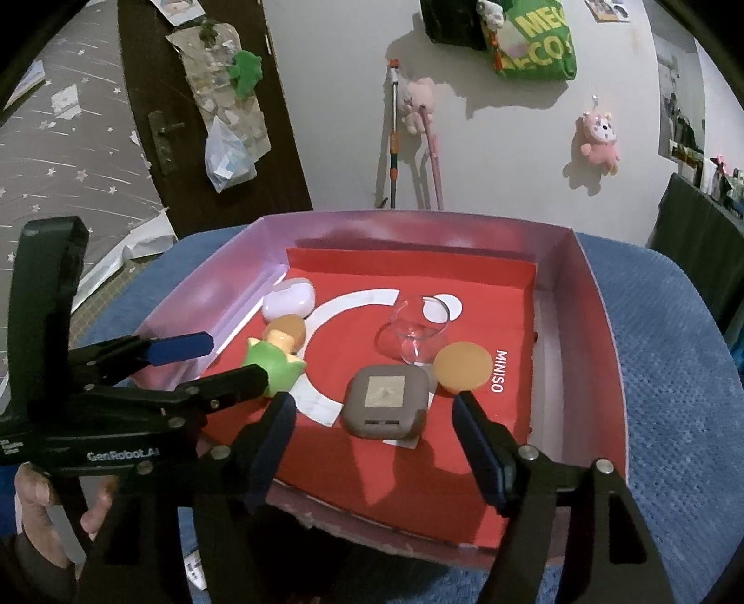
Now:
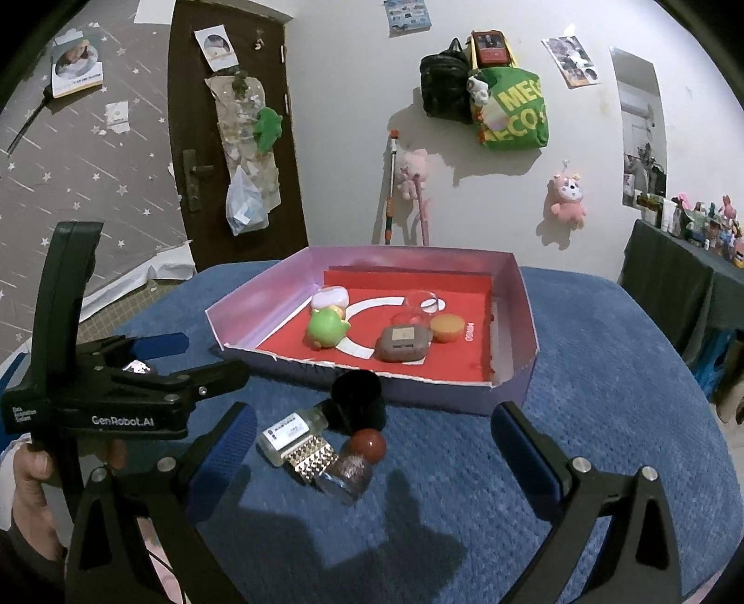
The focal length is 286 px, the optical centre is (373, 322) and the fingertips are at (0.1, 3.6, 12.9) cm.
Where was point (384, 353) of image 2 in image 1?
[352, 428]
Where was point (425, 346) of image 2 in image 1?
[420, 416]
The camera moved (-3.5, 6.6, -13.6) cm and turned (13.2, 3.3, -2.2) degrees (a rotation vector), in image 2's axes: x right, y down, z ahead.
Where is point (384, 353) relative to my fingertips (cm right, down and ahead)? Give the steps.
Match in image 1: (352, 428)
Lens distortion: small
With the camera's turn undone = (352, 428) rotated by (-13.2, -3.3, 2.2) degrees = (326, 511)
Disparity in y = 511 − 353 = 158 px
Pixels from centre = 511 − 322 = 189 px
Depth = (focal length × move down − pixels from centre × move ahead) / disparity = (286 × 6.6 − 189 × (-13.6)) / 158 = (1887.6 − (-2570.4)) / 158 = 4458 / 158 = 28.2 cm
Right of the camera = (x − centre x) × depth / focal length = (384 − 373) × 28.2 / 286 = 1.1 cm
Down from the camera = (y − centre y) × depth / focal length = (353 − 322) × 28.2 / 286 = 3.1 cm
Offset = (right, down, depth) − fingertips = (1.1, 3.1, 28.2) − (0.1, 3.6, 12.9) = (1.0, -0.5, 15.3) cm
Would closing now pinch that exact spot? no
